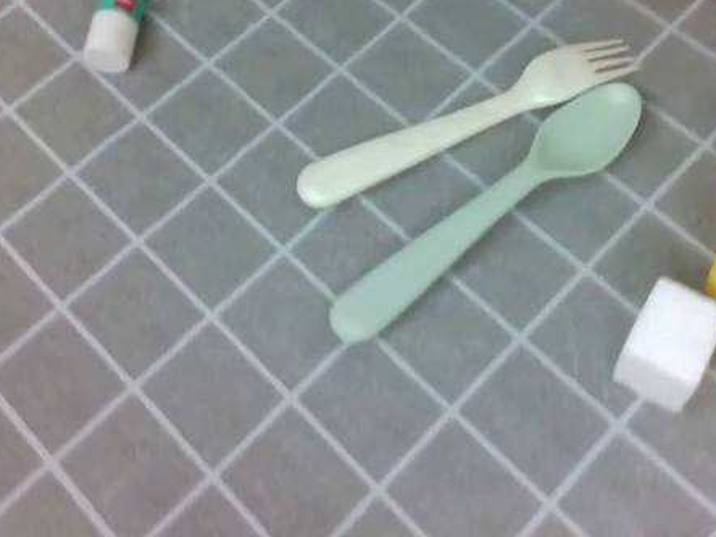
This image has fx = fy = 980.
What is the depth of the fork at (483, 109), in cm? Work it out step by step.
Physical span ≈ 16.2 cm
Opposite edges: (297, 192), (625, 46)
Span in pixels = √((625 - 297)² + (192 - 46)²) = 359 px
Distance = focal length × physical span / span in pixels = 980 × 16.2 / 359 = 44.2 cm
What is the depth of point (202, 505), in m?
0.36
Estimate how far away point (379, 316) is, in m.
0.38
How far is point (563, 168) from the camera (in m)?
0.41
